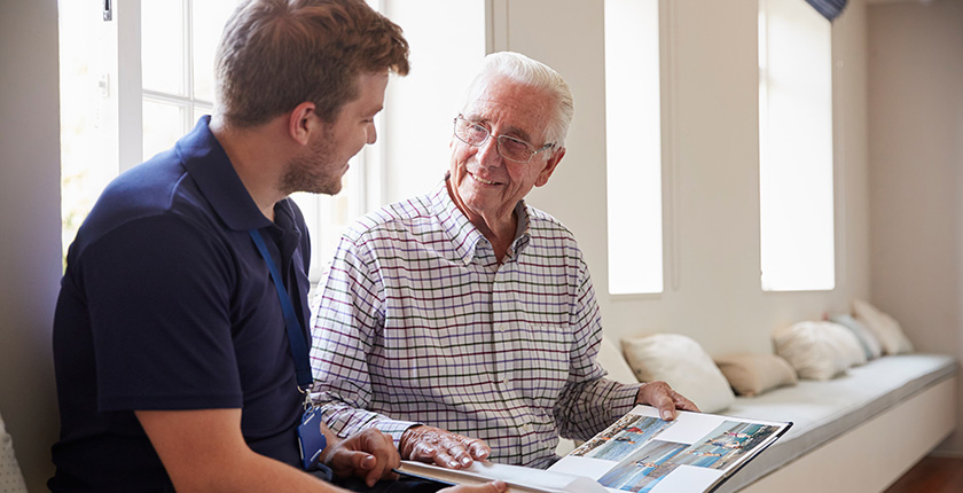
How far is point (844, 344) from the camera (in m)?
5.605
